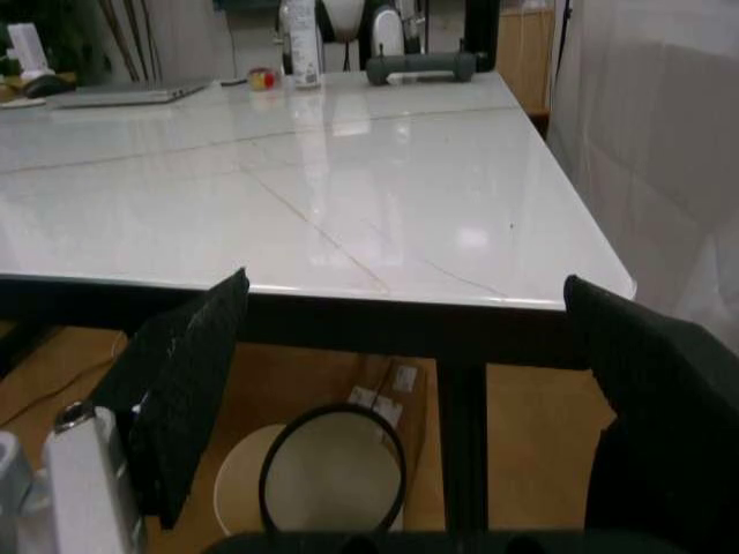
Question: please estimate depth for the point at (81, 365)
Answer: 58.8 inches

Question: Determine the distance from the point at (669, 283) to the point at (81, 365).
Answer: 82.9 inches

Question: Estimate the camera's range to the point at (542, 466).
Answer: 42.2 inches

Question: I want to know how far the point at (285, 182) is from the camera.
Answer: 15.4 inches

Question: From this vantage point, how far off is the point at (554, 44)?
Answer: 78.4 inches

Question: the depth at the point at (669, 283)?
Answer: 43.5 inches

